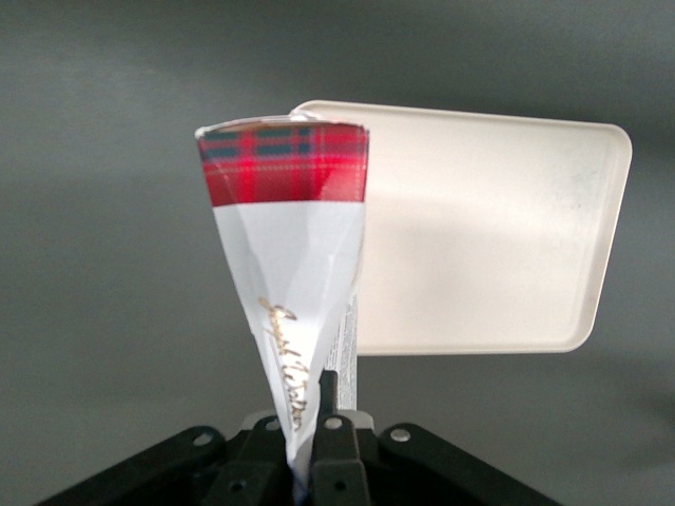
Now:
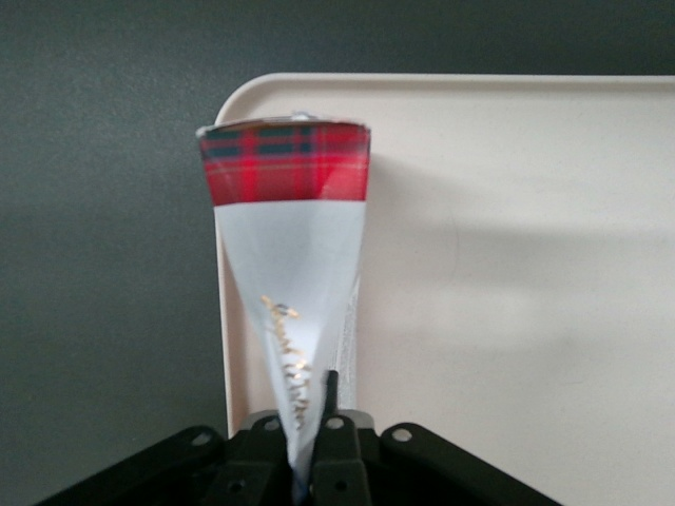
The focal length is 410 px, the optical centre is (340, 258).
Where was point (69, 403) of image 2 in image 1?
[188, 269]
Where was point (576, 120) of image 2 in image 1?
[458, 132]
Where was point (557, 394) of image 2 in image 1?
[446, 271]
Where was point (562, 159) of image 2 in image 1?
[451, 151]
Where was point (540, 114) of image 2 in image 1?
[441, 128]
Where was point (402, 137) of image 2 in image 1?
[374, 135]
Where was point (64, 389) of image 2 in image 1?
[187, 261]
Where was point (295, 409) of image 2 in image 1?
moved
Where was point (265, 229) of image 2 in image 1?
moved
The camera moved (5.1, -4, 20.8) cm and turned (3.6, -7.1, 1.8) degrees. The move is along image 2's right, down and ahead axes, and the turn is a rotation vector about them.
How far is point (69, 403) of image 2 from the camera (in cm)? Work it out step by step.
In image 1: (188, 269)
Lens distortion: small
With the camera's turn undone = (188, 269) rotated by (-3.6, 7.1, -1.8) degrees = (244, 298)
Disparity in x = 244 - 69 = 175 px
Pixels from centre = 244 - 340 = -96 px
Depth = (focal length * move right - pixels from centre * move ahead) / disparity = (410 * 5.1 - (-96) * 20.8) / 175 = (2091 - (-1996.8)) / 175 = 4087.8 / 175 = 23.4 cm
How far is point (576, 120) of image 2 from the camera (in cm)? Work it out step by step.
In image 1: (458, 132)
Lens distortion: small
With the camera's turn undone = (458, 132) rotated by (-3.6, 7.1, -1.8) degrees = (509, 150)
Disparity in x = 509 - 576 = -67 px
Pixels from centre = 509 - 340 = 169 px
Depth = (focal length * move right - pixels from centre * move ahead) / disparity = (410 * 5.1 - 169 * 20.8) / (-67) = (2091 - 3515.2) / (-67) = -1424.2 / (-67) = 21.3 cm
